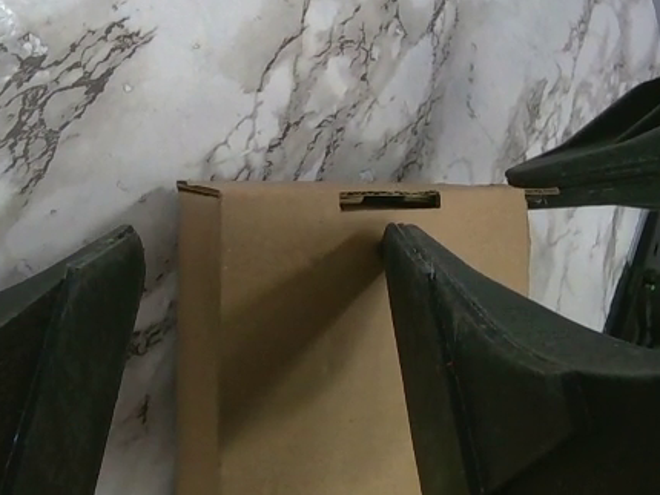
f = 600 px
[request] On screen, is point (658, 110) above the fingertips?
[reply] yes
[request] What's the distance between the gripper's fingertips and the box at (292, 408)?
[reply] 4.0 cm
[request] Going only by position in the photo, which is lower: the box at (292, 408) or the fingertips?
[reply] the box at (292, 408)
